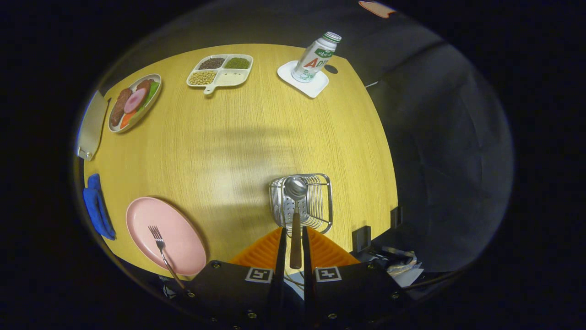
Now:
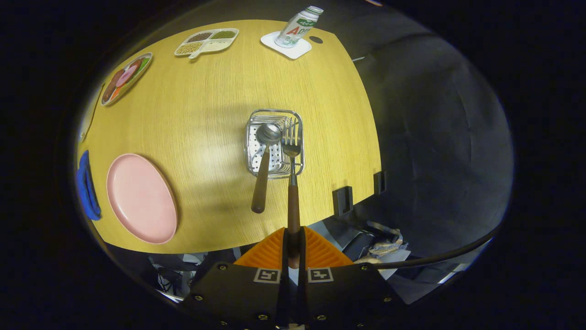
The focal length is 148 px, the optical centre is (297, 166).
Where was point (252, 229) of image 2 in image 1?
hidden
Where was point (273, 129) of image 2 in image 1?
[298, 184]
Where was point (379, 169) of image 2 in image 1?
[395, 205]
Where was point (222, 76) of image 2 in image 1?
[242, 120]
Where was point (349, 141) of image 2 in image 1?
[368, 183]
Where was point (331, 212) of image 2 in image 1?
[350, 249]
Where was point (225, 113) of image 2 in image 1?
[249, 164]
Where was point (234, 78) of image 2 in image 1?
[255, 123]
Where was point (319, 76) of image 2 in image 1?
[339, 116]
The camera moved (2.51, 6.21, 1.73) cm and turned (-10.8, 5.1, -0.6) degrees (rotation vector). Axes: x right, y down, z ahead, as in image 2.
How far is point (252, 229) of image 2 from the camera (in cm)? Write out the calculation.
In image 1: hidden, so can't triangulate
Depth ≈ 27.9 cm
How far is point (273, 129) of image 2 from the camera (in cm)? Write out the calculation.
In image 1: (298, 184)
Lens distortion: too large to triangulate
Depth ≈ 25.8 cm
